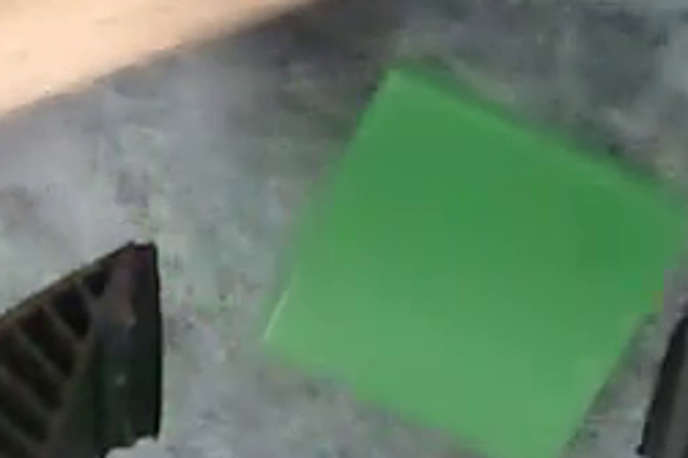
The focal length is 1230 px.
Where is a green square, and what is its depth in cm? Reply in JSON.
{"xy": [475, 270], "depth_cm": 13.1}
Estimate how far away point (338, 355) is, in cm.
13.5
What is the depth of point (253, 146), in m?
0.138
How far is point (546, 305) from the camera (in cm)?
13.2
